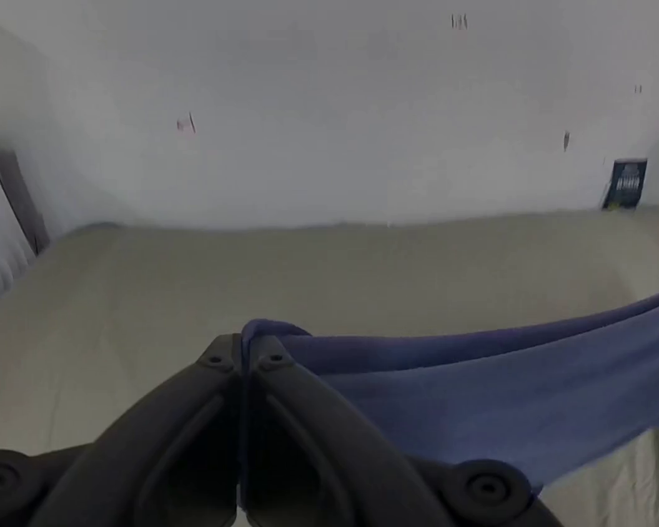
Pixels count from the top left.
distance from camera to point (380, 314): 24.8 inches
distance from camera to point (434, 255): 29.7 inches
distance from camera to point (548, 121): 29.8 inches
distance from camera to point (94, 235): 31.9 inches
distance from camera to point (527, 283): 26.1 inches
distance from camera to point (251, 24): 23.9 inches
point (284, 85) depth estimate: 27.4 inches
